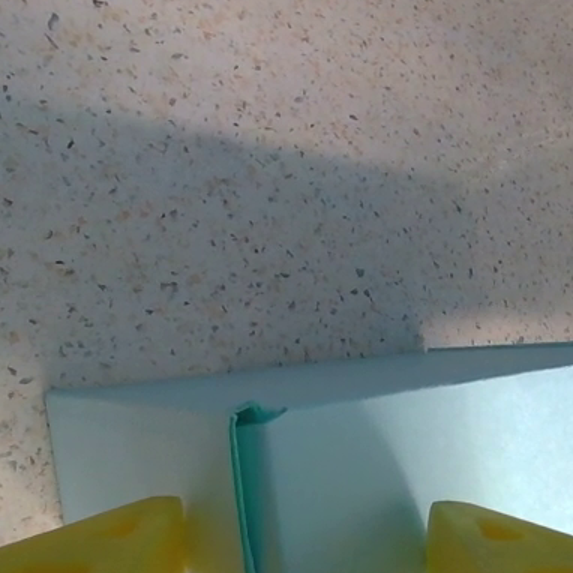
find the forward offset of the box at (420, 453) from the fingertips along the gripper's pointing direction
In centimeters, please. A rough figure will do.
~1 centimeter.
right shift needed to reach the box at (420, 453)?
Yes.
